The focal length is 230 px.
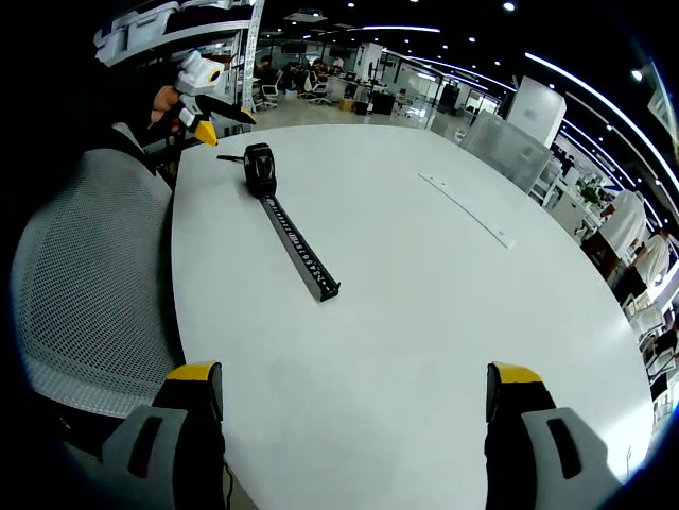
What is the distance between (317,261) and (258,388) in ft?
0.550

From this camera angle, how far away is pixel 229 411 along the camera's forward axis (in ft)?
0.527

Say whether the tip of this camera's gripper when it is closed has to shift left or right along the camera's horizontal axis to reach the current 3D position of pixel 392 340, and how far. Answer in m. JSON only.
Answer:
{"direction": "right", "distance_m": 0.047}

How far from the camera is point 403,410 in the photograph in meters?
0.192

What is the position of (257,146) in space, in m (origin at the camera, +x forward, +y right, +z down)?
(0.345, -0.163, -0.207)

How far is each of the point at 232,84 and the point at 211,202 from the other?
150.0 centimetres

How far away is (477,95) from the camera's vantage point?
407.7 cm

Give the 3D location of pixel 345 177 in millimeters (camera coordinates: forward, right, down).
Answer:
(471, -5, -182)

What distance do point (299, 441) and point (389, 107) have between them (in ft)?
17.364

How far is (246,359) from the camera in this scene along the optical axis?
201 millimetres

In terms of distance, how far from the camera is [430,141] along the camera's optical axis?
0.868 meters

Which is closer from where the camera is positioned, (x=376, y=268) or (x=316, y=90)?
(x=376, y=268)

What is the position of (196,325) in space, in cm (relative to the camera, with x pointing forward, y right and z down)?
(21.0, -17.4, 7.4)

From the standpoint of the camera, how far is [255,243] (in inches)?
12.05

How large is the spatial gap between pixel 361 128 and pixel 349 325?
0.816 m

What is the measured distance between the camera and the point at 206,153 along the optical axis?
19.25 inches

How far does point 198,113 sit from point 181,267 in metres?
0.236

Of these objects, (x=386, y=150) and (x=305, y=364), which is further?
(x=386, y=150)

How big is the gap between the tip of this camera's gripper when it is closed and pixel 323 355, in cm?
10.8

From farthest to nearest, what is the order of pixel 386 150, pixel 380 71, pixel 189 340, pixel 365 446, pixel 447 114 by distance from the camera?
pixel 447 114, pixel 380 71, pixel 386 150, pixel 189 340, pixel 365 446

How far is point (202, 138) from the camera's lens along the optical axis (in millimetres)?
238

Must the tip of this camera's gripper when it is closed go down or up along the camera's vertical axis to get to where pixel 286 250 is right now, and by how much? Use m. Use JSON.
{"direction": "up", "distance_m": 0.077}

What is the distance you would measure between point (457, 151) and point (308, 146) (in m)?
0.731

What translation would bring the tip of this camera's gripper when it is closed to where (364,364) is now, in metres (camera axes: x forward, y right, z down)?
(0.097, 0.014, 0.049)

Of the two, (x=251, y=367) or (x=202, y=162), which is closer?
(x=251, y=367)

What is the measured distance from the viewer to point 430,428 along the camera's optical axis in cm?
17.9

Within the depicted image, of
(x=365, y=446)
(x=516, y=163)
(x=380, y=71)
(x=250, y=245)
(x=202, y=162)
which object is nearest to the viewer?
(x=365, y=446)
